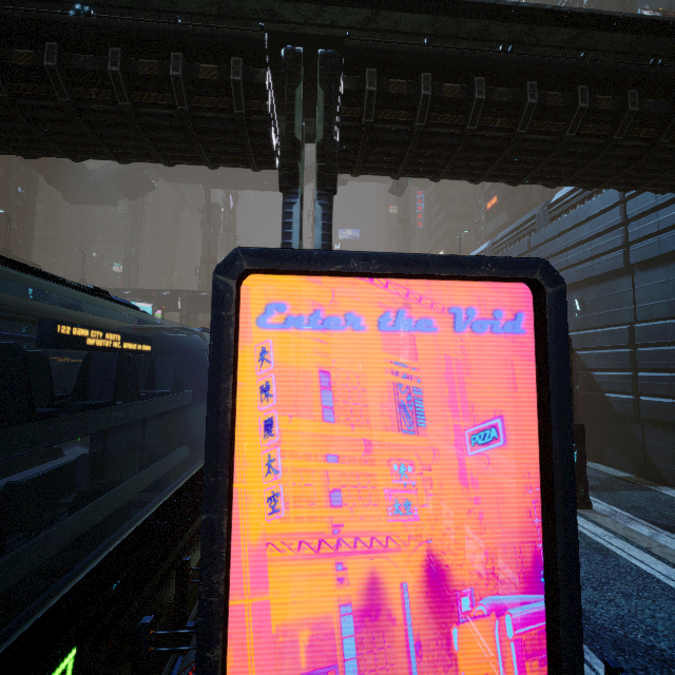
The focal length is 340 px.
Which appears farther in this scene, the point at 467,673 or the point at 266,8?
the point at 266,8

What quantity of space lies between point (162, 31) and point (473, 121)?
7.53 meters

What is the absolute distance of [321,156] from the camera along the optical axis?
823cm

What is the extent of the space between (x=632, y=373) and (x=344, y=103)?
47.7 feet

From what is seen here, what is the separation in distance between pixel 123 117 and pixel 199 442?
26.6ft

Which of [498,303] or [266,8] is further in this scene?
[498,303]

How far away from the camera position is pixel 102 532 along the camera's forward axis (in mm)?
4277

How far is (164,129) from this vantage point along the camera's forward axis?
344 inches

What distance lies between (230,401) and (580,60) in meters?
11.7

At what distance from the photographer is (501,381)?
73.7 feet

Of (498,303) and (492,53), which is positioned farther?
(498,303)

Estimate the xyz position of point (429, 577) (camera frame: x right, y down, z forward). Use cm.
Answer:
(159, 414, 582)

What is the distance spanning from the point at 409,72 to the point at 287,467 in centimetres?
987

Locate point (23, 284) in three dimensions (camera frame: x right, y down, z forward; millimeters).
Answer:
(-3390, -575, 3646)

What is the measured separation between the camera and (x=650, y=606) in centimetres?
591

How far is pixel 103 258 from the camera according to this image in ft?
247

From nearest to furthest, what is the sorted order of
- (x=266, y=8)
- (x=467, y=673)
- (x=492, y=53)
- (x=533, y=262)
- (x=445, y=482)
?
(x=533, y=262) → (x=467, y=673) → (x=266, y=8) → (x=492, y=53) → (x=445, y=482)

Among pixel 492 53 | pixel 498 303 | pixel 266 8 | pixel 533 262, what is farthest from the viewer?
pixel 498 303

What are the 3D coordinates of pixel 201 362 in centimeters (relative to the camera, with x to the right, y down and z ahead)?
(-310, 57, 771)

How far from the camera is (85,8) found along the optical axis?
7.62 metres

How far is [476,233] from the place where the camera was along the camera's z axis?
4941cm

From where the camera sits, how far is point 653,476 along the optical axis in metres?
12.7

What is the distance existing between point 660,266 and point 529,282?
14867 mm
